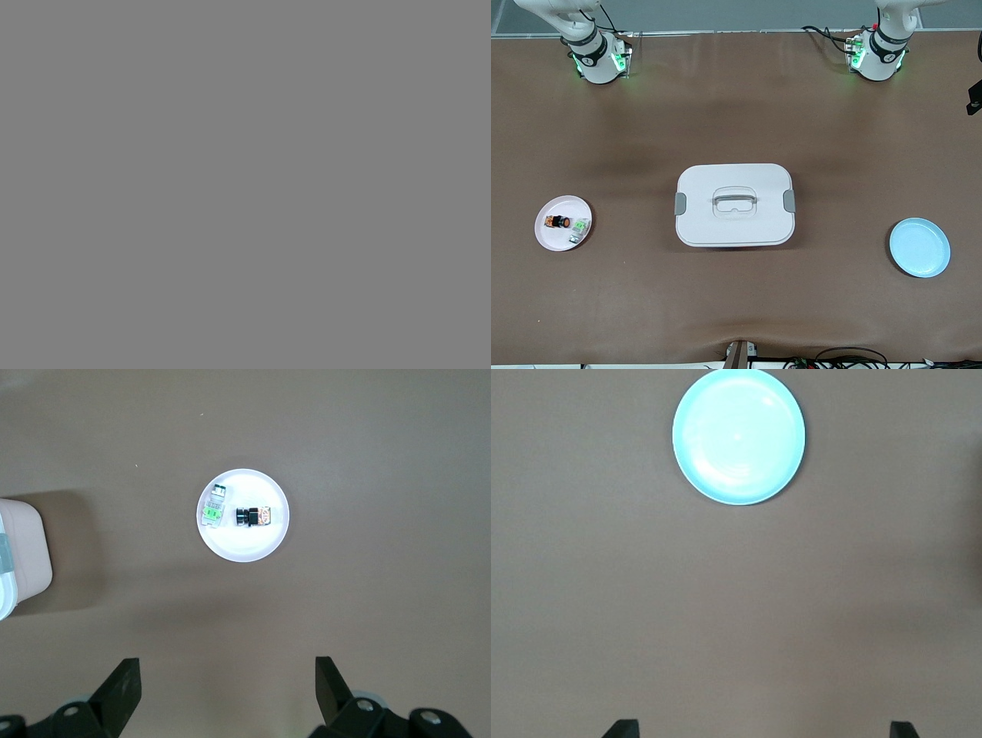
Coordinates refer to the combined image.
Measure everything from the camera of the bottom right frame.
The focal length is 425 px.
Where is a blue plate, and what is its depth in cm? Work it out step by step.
Position in the image: (740, 434)
Edge pixels: (672, 436), (805, 436)
Size in the image = 805 - 672 = 133 px
Real size ~ 18.6 cm
Distance from the camera = focal length * real size / size in the image = 425 * 18.6 / 133 = 59.4 cm
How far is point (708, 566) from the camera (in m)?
0.640
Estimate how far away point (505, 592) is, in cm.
65.5
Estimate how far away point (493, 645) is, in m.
0.671
